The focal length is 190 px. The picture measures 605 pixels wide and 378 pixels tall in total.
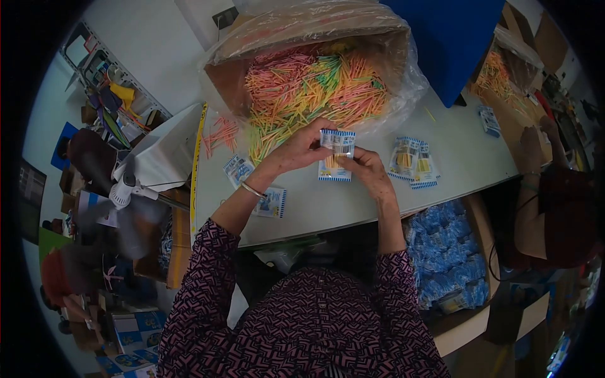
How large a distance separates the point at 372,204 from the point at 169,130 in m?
0.835

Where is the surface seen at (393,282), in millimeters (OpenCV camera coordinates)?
(145, 160, 317)

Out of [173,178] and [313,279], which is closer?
[313,279]

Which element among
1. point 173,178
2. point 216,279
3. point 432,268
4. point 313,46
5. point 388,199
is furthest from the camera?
point 173,178

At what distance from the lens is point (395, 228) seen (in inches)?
13.04

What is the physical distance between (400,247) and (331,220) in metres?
0.156

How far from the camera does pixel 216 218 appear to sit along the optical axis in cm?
30.2

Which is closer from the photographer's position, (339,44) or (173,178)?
(339,44)

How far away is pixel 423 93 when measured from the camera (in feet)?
1.171

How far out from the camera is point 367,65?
0.425 metres

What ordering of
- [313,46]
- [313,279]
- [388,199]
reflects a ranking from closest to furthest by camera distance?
[388,199], [313,279], [313,46]

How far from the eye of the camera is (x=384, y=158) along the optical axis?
420 millimetres

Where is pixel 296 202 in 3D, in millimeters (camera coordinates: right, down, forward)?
(-44, 12, 424)

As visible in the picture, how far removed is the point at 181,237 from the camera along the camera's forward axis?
760mm

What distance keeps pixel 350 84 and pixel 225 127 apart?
1.269ft

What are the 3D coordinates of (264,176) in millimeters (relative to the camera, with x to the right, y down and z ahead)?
(-82, -34, 303)

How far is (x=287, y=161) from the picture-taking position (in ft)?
0.969

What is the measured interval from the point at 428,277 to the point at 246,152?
23.91 inches

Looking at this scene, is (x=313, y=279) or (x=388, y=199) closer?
(x=388, y=199)

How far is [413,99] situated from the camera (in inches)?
14.77

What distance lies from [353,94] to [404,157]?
0.210 metres

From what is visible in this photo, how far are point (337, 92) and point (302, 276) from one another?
47.0cm

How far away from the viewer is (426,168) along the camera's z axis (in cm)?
38.3
